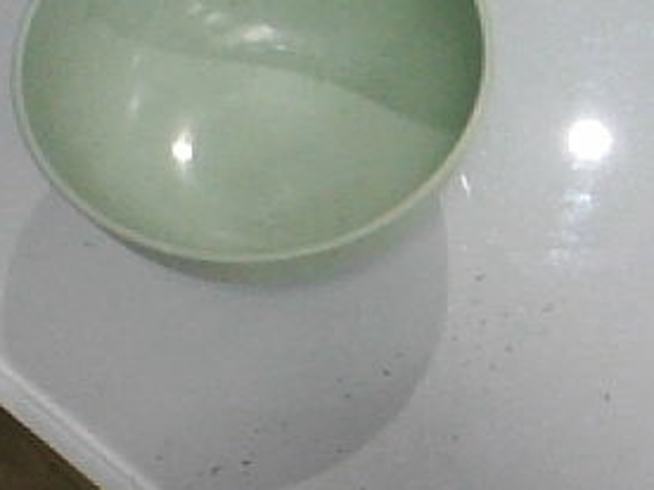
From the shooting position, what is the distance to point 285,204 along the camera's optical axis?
0.366 metres

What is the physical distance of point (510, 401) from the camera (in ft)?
1.131

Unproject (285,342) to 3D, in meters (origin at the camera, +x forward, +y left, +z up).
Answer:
(0.357, 0.013, -0.030)

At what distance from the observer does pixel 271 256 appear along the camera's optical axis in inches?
11.66

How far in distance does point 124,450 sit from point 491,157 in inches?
5.87

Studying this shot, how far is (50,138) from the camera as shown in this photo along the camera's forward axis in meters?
0.325

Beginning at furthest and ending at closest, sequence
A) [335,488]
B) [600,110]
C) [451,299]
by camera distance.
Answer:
[600,110] > [451,299] > [335,488]

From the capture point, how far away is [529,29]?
40.6 centimetres

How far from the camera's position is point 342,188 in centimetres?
36.7

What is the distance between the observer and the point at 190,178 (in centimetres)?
36.8

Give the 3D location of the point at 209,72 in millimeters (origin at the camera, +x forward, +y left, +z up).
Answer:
(380, 37, 55)

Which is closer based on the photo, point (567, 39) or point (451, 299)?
point (451, 299)

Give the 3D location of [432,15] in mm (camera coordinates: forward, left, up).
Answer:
(353, -32, 69)

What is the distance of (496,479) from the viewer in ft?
1.097

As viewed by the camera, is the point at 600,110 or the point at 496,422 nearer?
the point at 496,422

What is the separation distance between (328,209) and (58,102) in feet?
0.281

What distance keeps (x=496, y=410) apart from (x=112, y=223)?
0.411 feet

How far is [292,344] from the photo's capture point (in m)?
0.356

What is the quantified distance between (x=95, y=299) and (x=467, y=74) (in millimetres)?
134

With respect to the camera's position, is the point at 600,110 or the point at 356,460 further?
the point at 600,110

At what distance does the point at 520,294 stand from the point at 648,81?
93mm

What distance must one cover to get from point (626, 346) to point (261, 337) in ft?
0.366

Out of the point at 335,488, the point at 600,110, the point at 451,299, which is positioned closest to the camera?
the point at 335,488
